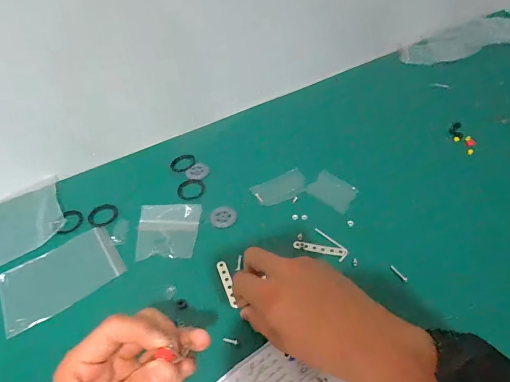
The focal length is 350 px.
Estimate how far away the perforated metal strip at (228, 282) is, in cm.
38.3
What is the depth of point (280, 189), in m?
0.47
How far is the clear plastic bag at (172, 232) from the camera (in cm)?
43.4
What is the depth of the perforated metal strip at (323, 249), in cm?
40.4
